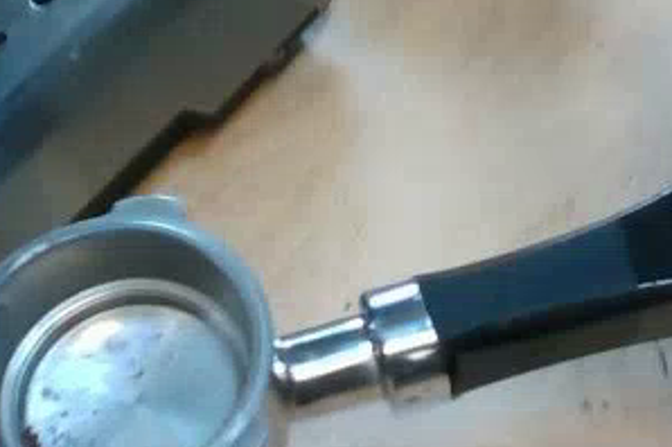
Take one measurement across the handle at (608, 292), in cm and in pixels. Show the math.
Physical size ≈ 2.4 cm
Edges: (588, 228), (625, 344)
Size in the image = √((625 − 588)² + (344 − 228)²) = 122 px
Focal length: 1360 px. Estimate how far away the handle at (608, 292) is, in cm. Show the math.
Depth = focal length × physical size / size in the image = 1360 × 2.4 / 122 = 26.8 cm
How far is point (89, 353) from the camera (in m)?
0.27
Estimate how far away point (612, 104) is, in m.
0.42
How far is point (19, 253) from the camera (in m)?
0.26
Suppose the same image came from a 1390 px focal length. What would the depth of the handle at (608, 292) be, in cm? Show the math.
Depth = focal length × physical size / size in the image = 1390 × 2.4 / 122 = 27.3 cm
